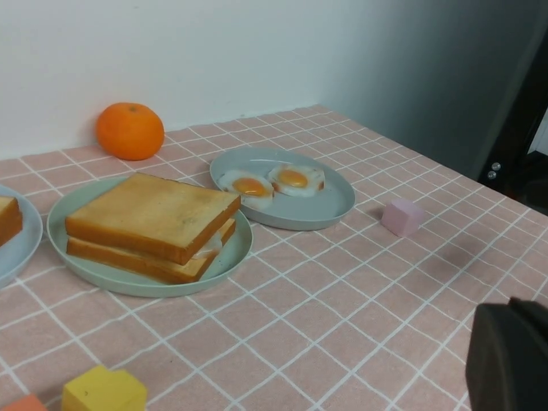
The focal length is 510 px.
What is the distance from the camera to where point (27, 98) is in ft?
1.922

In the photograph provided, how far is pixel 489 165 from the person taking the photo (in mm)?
967

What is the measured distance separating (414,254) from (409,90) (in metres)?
0.783

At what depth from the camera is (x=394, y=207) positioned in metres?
0.638

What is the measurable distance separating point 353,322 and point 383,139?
21.83 inches

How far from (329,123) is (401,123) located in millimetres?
450

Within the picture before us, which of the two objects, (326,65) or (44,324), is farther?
(326,65)

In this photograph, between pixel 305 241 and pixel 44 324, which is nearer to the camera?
pixel 44 324

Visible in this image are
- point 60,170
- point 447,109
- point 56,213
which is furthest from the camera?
point 447,109

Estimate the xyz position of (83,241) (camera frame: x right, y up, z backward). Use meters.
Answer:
(-0.169, -0.033, -0.474)

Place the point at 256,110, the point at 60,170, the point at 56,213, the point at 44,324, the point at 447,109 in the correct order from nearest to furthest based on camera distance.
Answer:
the point at 44,324, the point at 56,213, the point at 60,170, the point at 256,110, the point at 447,109

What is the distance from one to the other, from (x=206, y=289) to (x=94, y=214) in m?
0.122

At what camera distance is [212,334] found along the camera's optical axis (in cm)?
43.6

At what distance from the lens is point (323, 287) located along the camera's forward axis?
0.526 m

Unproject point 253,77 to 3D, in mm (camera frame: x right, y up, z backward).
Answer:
(-32, 208, -842)

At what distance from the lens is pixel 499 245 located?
68.7 cm

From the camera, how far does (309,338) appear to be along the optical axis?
45.5cm

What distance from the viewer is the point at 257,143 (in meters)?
0.807

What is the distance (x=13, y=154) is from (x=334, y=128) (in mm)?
545

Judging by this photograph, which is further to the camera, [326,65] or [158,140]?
[326,65]

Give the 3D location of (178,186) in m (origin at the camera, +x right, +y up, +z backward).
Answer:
(-0.099, 0.019, -0.545)

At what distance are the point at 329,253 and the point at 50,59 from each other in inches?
14.69

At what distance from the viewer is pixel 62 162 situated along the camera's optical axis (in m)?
0.629
